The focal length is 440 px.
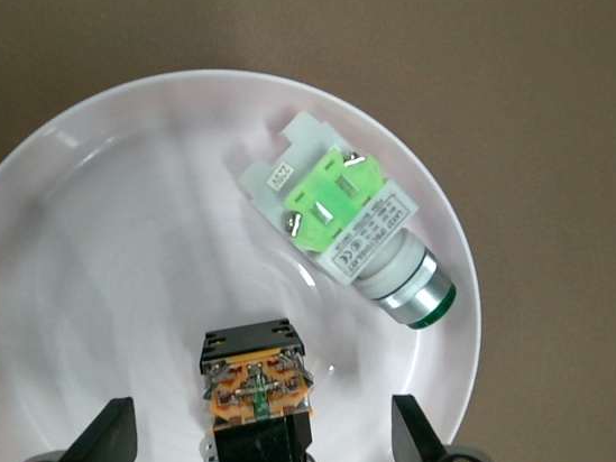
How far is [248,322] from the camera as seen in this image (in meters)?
0.164

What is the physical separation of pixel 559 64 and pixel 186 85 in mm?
147

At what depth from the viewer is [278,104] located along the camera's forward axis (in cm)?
14.6

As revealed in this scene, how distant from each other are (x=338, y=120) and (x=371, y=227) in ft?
0.126

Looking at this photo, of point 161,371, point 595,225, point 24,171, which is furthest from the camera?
point 595,225

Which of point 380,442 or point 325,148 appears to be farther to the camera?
point 380,442

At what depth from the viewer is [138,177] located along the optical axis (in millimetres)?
150

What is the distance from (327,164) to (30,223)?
3.98 inches

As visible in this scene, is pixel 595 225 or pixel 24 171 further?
pixel 595 225

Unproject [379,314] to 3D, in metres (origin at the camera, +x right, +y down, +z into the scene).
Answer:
(0.028, 0.033, 0.171)

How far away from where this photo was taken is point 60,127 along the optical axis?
133mm

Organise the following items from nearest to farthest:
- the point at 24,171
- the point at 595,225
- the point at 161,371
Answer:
1. the point at 24,171
2. the point at 161,371
3. the point at 595,225

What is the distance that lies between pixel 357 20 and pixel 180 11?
0.064m

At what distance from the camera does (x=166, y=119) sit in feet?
0.477

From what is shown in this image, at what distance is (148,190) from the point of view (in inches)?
5.95

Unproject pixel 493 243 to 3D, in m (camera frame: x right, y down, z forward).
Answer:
(0.076, 0.005, 0.182)

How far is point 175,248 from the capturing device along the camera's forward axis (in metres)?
0.156

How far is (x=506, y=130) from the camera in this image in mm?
178

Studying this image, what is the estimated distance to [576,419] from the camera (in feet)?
0.646

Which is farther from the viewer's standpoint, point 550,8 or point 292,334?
point 550,8

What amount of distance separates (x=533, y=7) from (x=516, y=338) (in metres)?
0.135

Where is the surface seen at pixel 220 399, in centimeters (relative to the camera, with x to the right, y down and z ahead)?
(-2.9, 5.5, 13.8)

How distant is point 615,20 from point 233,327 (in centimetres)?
19.6
